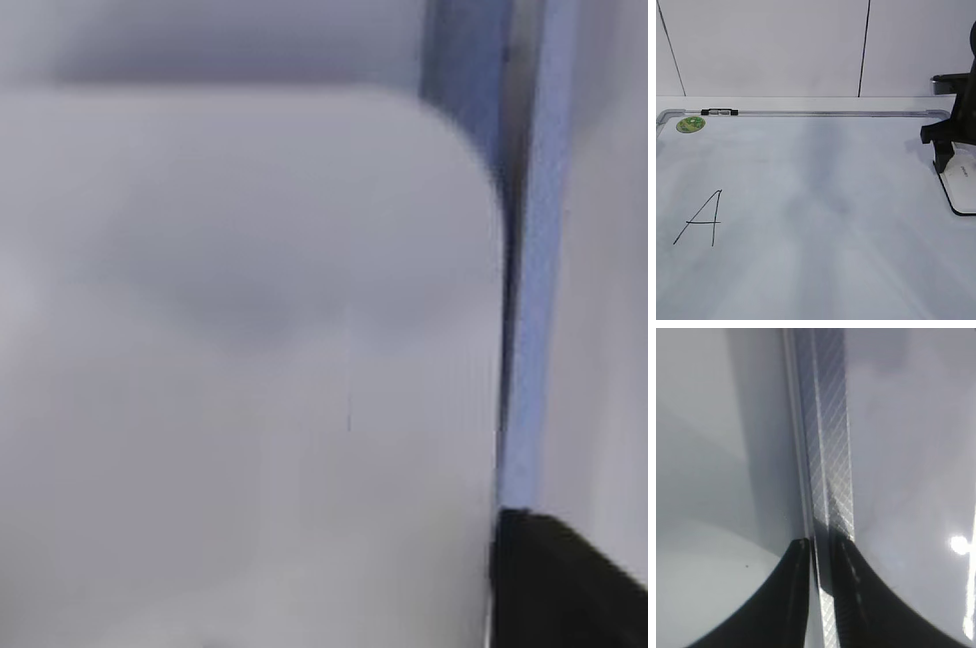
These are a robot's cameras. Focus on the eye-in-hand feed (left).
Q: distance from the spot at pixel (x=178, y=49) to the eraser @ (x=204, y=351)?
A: approximately 4.4 centimeters
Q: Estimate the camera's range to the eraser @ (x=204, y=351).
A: approximately 11.7 centimeters
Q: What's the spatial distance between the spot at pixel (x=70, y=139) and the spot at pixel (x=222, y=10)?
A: approximately 3.5 centimeters
